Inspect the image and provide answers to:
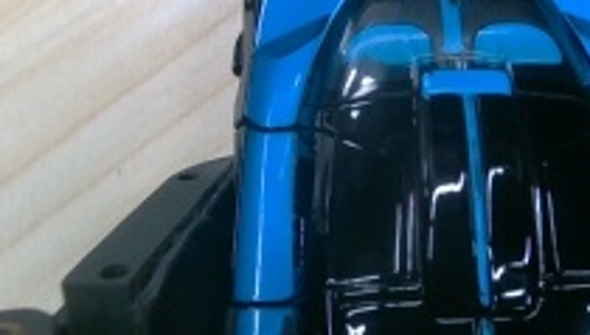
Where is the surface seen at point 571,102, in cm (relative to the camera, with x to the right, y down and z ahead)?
(3.6, -0.8, 7.4)

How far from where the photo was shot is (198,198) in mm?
82

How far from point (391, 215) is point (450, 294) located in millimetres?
12

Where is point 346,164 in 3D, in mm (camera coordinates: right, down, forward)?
(7, 0, 78)

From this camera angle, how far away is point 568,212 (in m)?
0.070

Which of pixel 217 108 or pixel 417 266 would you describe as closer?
pixel 417 266

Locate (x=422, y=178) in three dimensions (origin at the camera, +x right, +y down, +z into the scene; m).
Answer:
(0.016, 0.001, 0.073)

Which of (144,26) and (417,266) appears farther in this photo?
(144,26)

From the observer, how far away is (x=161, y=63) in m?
0.128

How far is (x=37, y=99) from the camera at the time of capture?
130 mm

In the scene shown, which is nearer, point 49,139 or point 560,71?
point 560,71

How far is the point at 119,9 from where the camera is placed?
0.444ft

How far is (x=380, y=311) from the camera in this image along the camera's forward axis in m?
0.071

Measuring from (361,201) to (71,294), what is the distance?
3.3 cm

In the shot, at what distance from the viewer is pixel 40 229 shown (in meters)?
0.119

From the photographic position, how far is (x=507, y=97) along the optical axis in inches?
2.95

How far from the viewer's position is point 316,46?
84 mm
